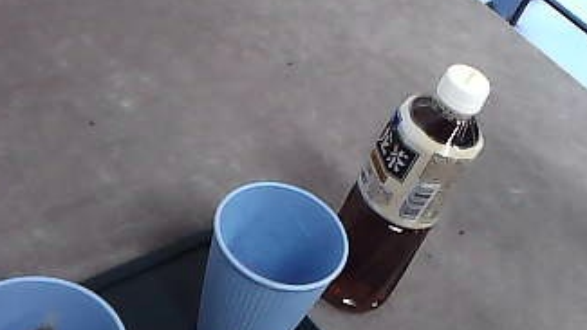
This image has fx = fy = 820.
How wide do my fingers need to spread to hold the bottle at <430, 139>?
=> Best guess: 6.1 centimeters.
